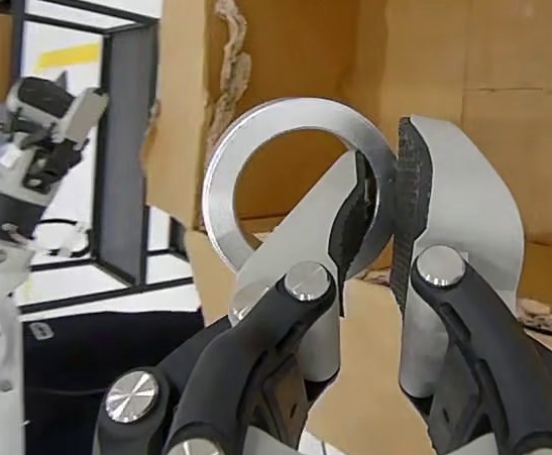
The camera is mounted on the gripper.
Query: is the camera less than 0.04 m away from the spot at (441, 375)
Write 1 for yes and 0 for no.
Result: 0
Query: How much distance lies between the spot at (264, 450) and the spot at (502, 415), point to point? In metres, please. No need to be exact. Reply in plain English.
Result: My estimate is 0.03 m.
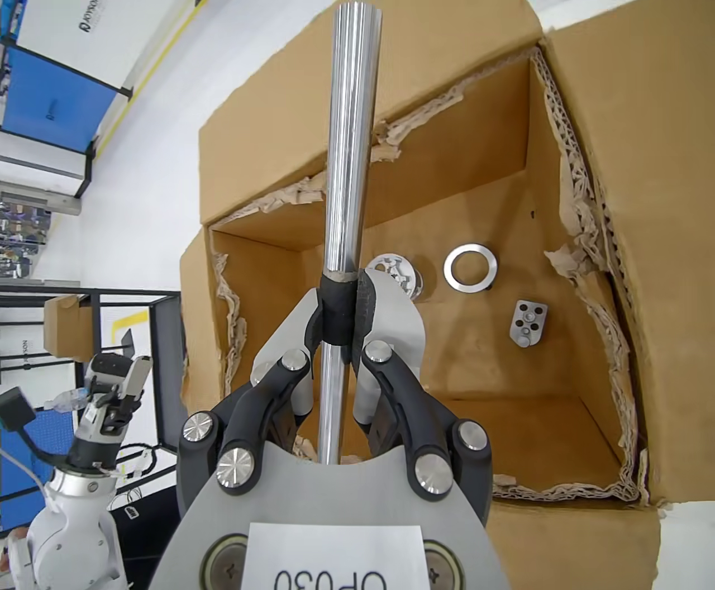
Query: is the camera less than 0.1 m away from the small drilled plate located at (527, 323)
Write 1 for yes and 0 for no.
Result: 0
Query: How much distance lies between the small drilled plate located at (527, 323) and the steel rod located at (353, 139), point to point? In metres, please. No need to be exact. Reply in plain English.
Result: My estimate is 0.24 m.
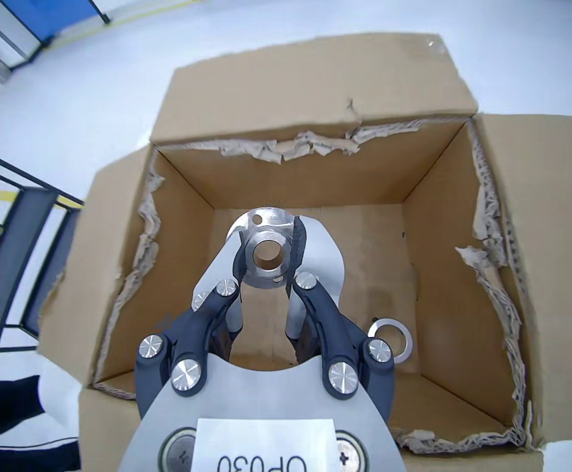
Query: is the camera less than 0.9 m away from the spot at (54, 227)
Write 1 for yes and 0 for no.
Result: 0
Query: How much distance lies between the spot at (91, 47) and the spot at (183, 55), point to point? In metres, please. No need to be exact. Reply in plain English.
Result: My estimate is 1.59 m.
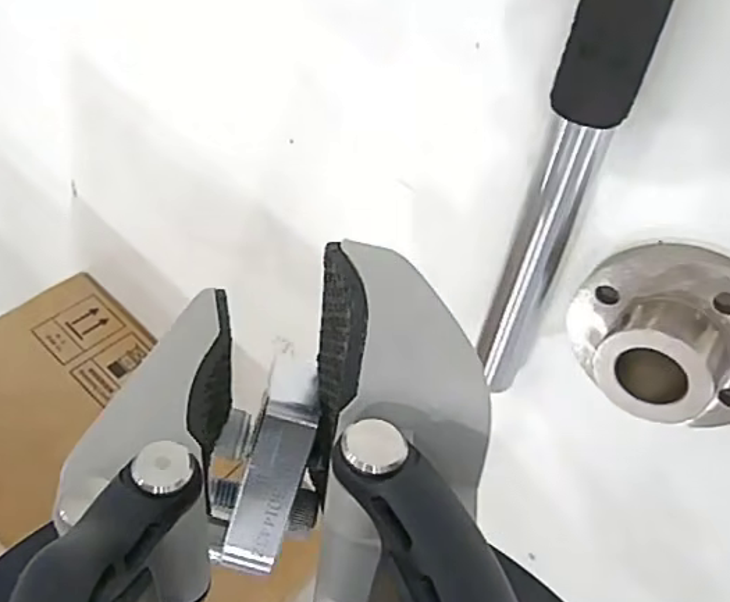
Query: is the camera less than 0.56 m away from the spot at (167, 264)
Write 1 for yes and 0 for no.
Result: 1
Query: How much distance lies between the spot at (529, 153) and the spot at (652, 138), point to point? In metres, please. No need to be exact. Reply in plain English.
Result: My estimate is 0.03 m.
